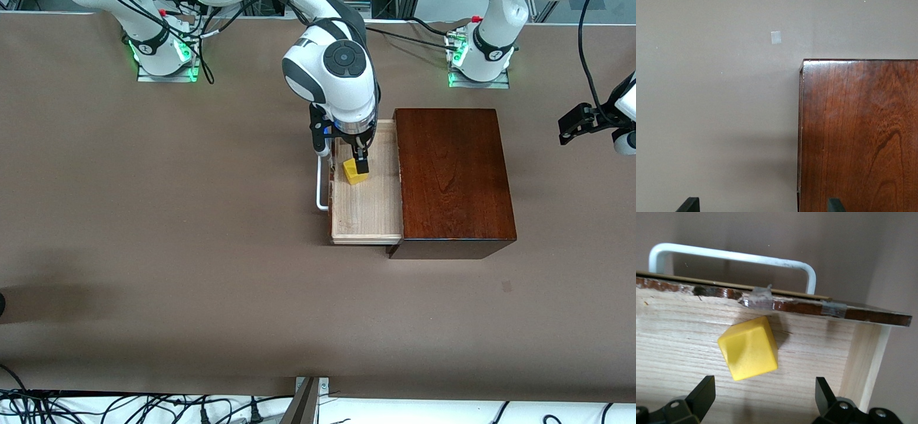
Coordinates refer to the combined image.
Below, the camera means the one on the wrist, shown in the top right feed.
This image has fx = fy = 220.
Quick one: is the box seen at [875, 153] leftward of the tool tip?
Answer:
No.
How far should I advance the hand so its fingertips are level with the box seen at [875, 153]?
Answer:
204mm ahead.
